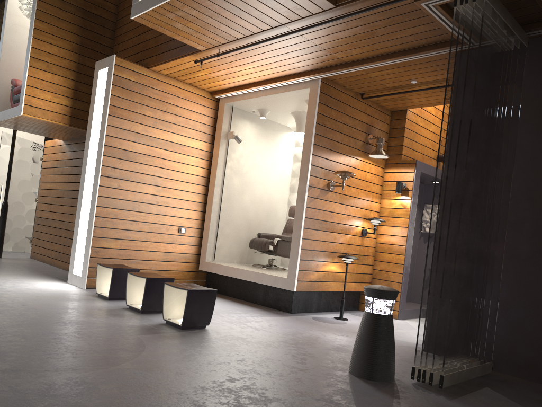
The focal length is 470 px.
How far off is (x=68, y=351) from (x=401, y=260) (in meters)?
4.80

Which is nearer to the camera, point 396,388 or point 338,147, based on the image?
point 396,388

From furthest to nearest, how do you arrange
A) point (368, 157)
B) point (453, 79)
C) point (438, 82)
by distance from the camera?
point (368, 157) → point (438, 82) → point (453, 79)

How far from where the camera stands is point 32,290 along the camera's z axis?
5.55 m

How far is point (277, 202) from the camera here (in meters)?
8.19

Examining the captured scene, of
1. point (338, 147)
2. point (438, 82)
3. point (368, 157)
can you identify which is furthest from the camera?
point (368, 157)

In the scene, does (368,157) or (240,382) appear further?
(368,157)

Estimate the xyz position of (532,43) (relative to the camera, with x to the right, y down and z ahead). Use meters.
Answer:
(2.40, -1.68, 4.30)

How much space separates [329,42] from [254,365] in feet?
11.1

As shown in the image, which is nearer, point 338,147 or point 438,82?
point 438,82

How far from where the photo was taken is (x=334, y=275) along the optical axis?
21.1 ft

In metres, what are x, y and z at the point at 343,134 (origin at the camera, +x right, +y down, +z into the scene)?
(0.98, -1.24, 6.34)

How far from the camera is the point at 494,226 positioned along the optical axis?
389 centimetres

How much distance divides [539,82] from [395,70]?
1657 mm

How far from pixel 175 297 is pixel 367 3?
3.26m

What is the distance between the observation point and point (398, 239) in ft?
22.4

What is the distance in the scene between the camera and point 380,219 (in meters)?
6.59

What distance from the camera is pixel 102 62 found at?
20.9 ft

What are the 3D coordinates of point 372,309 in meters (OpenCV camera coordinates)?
(0.77, 0.63, 3.57)

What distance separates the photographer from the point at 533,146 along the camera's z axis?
4.21 meters

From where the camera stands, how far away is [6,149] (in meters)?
8.93

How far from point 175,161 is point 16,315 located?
3356 millimetres

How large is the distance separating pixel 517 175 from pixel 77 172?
6.53m
